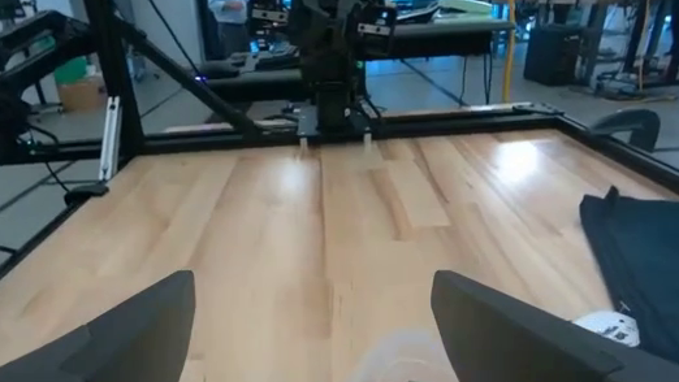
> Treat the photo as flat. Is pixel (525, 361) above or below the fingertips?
Below
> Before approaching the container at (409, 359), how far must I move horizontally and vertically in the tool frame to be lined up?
6.1 centimeters right, then 10.2 centimeters down
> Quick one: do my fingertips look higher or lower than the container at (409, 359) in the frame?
Higher
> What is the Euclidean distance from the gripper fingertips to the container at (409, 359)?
Around 15.1 centimeters
